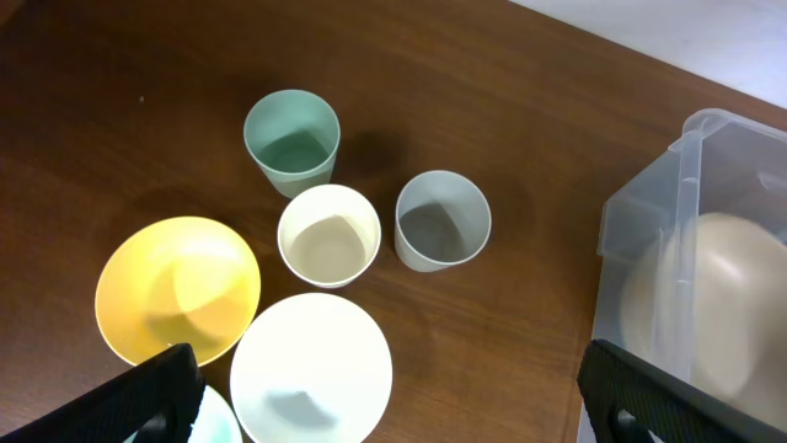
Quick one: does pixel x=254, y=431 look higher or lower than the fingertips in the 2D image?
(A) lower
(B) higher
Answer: A
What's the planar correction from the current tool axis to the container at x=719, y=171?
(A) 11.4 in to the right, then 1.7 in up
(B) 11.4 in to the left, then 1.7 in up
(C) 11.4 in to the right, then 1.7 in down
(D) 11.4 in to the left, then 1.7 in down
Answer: C
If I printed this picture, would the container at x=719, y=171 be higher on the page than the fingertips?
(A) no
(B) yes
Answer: B
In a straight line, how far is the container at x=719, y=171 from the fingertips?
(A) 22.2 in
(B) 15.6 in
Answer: B
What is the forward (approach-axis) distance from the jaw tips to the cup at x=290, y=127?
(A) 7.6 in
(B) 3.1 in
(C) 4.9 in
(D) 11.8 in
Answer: D
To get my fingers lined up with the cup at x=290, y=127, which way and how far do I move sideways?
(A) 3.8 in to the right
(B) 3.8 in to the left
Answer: B
